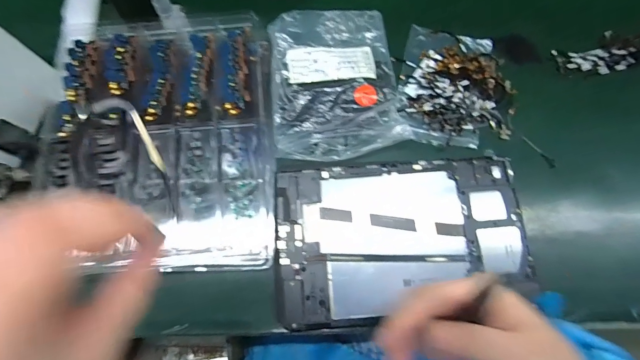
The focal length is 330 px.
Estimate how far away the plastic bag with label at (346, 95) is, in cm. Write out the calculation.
Endpoints: (338, 10), (338, 160)
True span ≈ 17.0 cm
Span in the image = 160 - 10 = 150 px
Depth = focal length × true span / span in the image = 330 × 17.0 / 150 = 37.4 cm
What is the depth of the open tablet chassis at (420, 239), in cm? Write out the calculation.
Endpoints: (276, 251), (526, 234)
True span ≈ 24.2 cm
Span in the image = √((526 - 276)² + (251 - 234)²) = 251 px
Depth = focal length × true span / span in the image = 330 × 24.2 / 251 = 31.8 cm
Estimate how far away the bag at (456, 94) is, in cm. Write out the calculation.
Endpoints: (457, 35), (457, 146)
True span ≈ 13.1 cm
Span in the image = 146 - 35 = 111 px
Depth = focal length × true span / span in the image = 330 × 13.1 / 111 = 38.9 cm
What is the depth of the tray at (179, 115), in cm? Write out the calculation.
Endpoints: (192, 17), (192, 271)
True span ≈ 26.2 cm
Span in the image = 271 - 17 = 254 px
Depth = focal length × true span / span in the image = 330 × 26.2 / 254 = 34.0 cm
